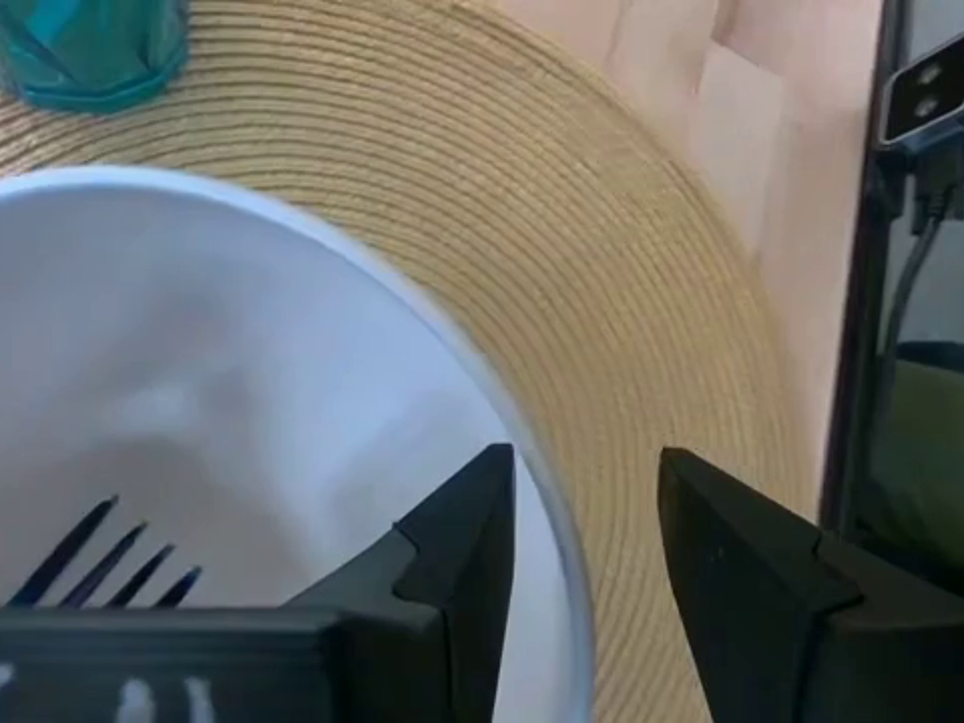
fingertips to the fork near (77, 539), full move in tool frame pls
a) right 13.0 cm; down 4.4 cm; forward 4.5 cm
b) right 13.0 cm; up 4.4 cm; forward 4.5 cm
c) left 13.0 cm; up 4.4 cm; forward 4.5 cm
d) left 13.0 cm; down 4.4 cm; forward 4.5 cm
d

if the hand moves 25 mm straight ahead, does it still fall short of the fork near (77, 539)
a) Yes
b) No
a

